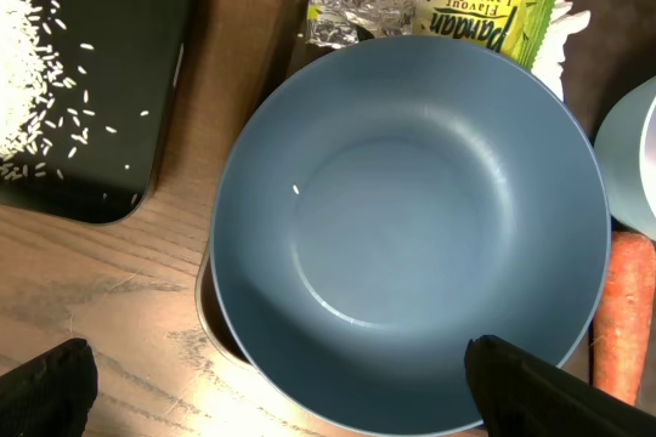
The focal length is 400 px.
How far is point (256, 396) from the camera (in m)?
0.248
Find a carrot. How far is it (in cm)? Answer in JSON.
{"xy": [622, 319], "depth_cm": 22.7}
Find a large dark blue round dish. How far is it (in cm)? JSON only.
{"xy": [412, 230], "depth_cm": 24.2}
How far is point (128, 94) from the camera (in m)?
0.233
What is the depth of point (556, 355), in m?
0.201
